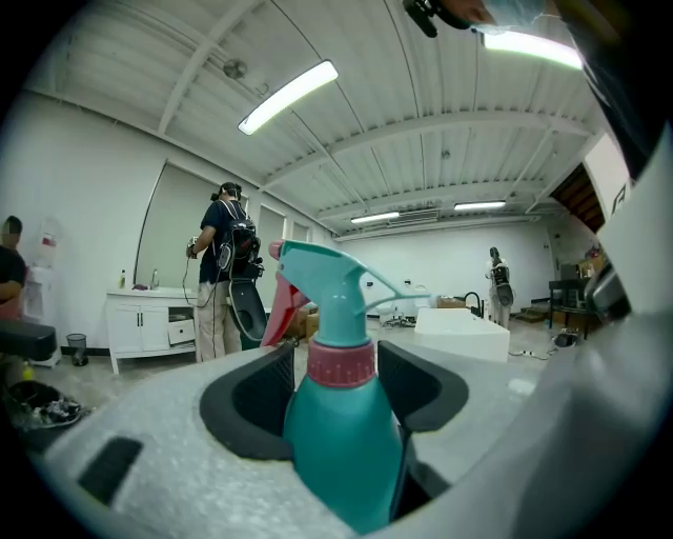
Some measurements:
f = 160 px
Please tell me the depth of the spot at (345,237) as seen from the camera. Tell me briefly. It's about 4.88 m away.
Depth reading at the spot at (470,231)? Tell me briefly. 3.44 m from the camera.
How much farther away does the spot at (359,206) sit than the spot at (276,132)? Tell me briefly. That's about 1.91 m.
